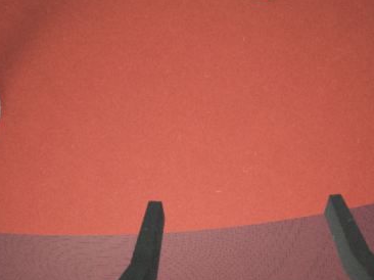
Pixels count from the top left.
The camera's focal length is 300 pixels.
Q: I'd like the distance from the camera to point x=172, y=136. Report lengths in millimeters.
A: Around 393 mm
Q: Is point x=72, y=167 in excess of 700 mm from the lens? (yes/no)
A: No
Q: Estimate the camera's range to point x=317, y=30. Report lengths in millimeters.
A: Around 363 mm
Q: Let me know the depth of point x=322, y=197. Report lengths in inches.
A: Around 15.3 in
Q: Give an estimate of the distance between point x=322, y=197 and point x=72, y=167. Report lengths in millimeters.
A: Around 353 mm
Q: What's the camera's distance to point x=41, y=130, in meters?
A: Around 0.405 m
